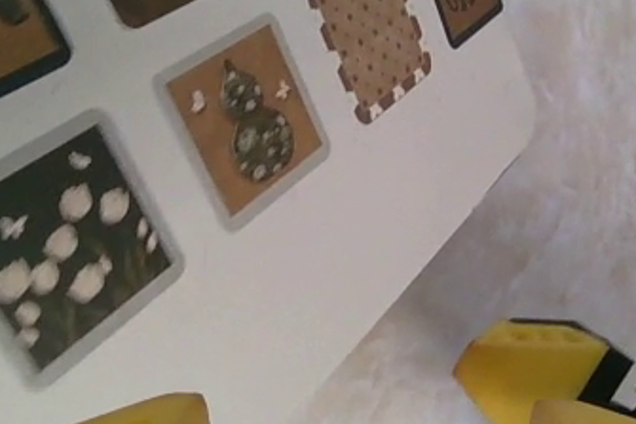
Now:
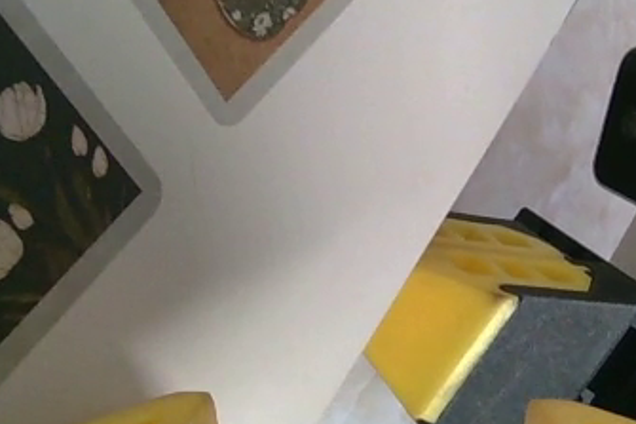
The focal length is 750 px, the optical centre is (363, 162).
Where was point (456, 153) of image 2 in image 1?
[383, 261]
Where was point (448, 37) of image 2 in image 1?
[374, 180]
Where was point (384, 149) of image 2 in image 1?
[326, 261]
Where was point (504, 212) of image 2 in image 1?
[465, 299]
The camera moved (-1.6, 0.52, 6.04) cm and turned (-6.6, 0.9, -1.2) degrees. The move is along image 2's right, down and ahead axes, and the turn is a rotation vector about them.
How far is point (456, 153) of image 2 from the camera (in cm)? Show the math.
Same point in image 1: (383, 261)
Lens distortion: small
Without the rotation = (383, 261) rotated by (6.6, -0.9, 1.2) degrees = (370, 174)
Parallax in x = 370 − 456 = -86 px
Pixels from centre = 370 − 363 = 7 px
Depth = (focal length × move right − pixels from centre × move ahead) ÷ parallax = (750 × (-1.6) − 7 × 6.04) ÷ (-86) = (-1200 − 42.28) ÷ (-86) = -1242.28 ÷ (-86) = 14.4 cm
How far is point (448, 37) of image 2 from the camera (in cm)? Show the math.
Same point in image 1: (374, 180)
Lens distortion: small
Without the rotation = (374, 180) rotated by (6.6, -0.9, 1.2) degrees = (363, 94)
Parallax in x = 363 − 448 = -85 px
Pixels from centre = 363 − 363 = 0 px
Depth = (focal length × move right − pixels from centre × move ahead) ÷ parallax = (750 × (-1.6) − 0 × 6.04) ÷ (-85) = (-1200 − 0) ÷ (-85) = -1200 ÷ (-85) = 14.1 cm
